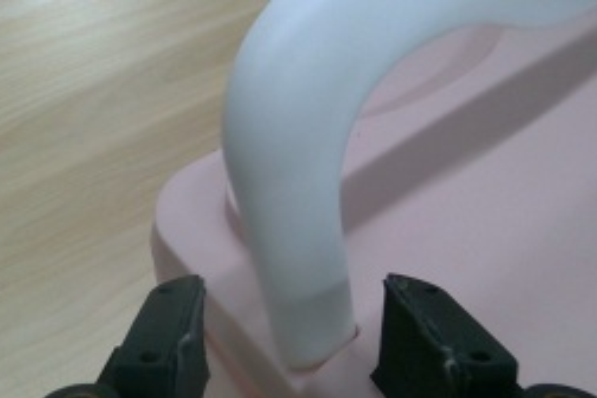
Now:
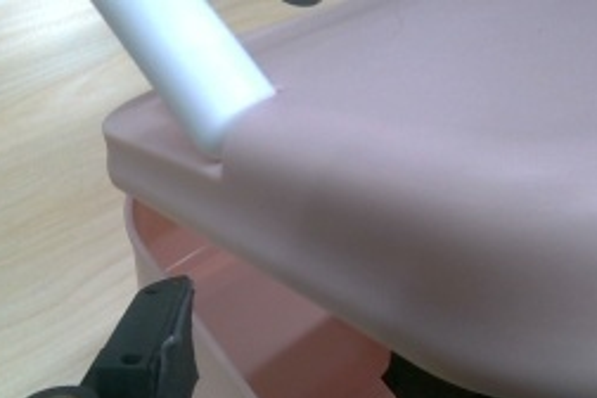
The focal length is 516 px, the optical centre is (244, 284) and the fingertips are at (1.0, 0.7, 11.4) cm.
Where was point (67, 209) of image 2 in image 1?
[90, 226]
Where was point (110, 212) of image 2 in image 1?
[131, 229]
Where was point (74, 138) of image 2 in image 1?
[96, 153]
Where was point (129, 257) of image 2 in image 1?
[149, 272]
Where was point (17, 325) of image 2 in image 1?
[42, 342]
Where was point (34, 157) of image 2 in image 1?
[58, 172]
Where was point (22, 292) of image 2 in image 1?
[47, 309]
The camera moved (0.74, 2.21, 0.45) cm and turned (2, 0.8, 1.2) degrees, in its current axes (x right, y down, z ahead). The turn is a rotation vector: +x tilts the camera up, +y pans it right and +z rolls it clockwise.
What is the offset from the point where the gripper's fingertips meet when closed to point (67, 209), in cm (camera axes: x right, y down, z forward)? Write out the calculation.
Match in image 1: (90, 226)
Lens distortion: small
Corrected for the turn = (90, 226) rotated by (-2, -0.8, -1.2) degrees = (82, 247)
Disparity in y = 247 − 209 = 38 px
Pixels from centre = 247 − 284 = -37 px
Depth = (focal length × move down − pixels from centre × move ahead) / disparity = (516 × 2.21 − (-37) × 0.45) / 38 = (1140.36 − (-16.65)) / 38 = 1157.01 / 38 = 30.4 cm
Right of the camera = (x − centre x) × depth / focal length = (67 − 244) × 30.4 / 516 = -10.4 cm
Down from the camera = (y − centre y) × depth / focal length = (209 − 284) × 30.4 / 516 = -4.4 cm
Offset = (right, down, depth) − fingertips = (-10.4, -4.4, 30.4) − (1.0, 0.7, 11.4) = (-11.4, -5.1, 19.0) cm
Between the fingers? no
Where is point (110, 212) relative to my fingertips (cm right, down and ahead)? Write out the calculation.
Match in image 1: (131, 229)
Lens distortion: small
Corrected for the turn = (131, 229) rotated by (-2, -0.8, -1.2) degrees = (123, 249)
Disparity in y = 249 − 212 = 37 px
Pixels from centre = 249 − 284 = -35 px
Depth = (focal length × move down − pixels from centre × move ahead) / disparity = (516 × 2.21 − (-35) × 0.45) / 37 = (1140.36 − (-15.75)) / 37 = 1156.11 / 37 = 31.2 cm
Right of the camera = (x − centre x) × depth / focal length = (110 − 244) × 31.2 / 516 = -8.1 cm
Down from the camera = (y − centre y) × depth / focal length = (212 − 284) × 31.2 / 516 = -4.4 cm
Offset = (right, down, depth) − fingertips = (-8.1, -4.4, 31.2) − (1.0, 0.7, 11.4) = (-9.1, -5.1, 19.8) cm
Between the fingers? no
